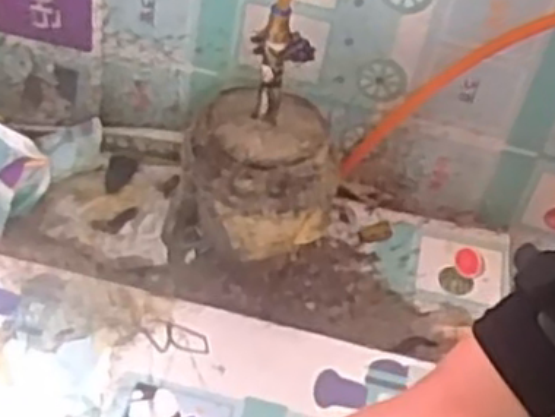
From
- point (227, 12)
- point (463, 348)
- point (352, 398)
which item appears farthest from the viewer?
point (227, 12)

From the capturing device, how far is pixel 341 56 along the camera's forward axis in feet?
2.42

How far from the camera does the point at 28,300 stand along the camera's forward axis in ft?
2.28

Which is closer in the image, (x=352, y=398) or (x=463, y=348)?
(x=463, y=348)

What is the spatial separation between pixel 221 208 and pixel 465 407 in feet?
1.01

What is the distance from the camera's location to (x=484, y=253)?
0.78 meters

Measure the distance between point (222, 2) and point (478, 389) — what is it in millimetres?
413

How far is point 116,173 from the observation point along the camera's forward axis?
801mm

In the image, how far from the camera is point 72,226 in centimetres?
74.6

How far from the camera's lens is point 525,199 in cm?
79.1

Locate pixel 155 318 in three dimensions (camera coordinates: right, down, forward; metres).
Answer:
(-0.090, 0.081, 0.696)

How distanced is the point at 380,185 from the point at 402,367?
7.33 inches

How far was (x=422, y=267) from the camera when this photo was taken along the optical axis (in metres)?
0.76

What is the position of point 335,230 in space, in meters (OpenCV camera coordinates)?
(0.047, 0.018, 0.775)

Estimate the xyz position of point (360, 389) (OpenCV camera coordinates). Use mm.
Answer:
(58, 127, 668)

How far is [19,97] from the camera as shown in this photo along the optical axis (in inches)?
32.46

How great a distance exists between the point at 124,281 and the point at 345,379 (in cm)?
18.2

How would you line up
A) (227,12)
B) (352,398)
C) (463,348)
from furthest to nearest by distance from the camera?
(227,12)
(352,398)
(463,348)

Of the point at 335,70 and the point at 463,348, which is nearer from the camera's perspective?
the point at 463,348

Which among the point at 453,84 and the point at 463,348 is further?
the point at 453,84

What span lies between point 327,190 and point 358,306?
0.10m

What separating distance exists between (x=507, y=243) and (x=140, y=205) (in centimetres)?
30.6

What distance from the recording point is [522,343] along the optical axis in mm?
426
